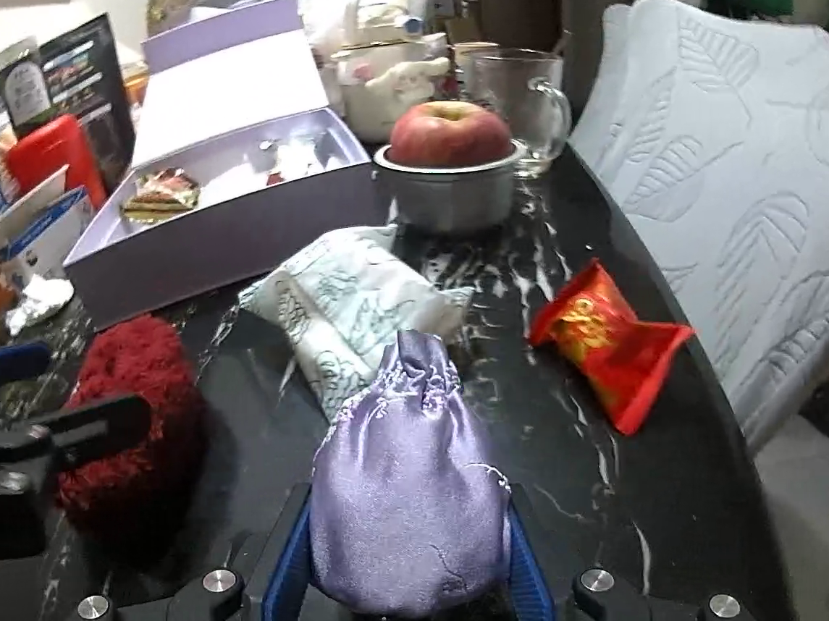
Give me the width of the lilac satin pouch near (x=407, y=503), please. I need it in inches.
1.8 in
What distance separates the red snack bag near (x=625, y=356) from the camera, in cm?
16.8 cm
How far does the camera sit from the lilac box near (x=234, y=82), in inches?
16.6 in
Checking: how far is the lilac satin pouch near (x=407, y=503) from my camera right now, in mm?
98 mm
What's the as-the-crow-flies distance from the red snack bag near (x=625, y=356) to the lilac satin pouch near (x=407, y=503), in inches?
4.7 in
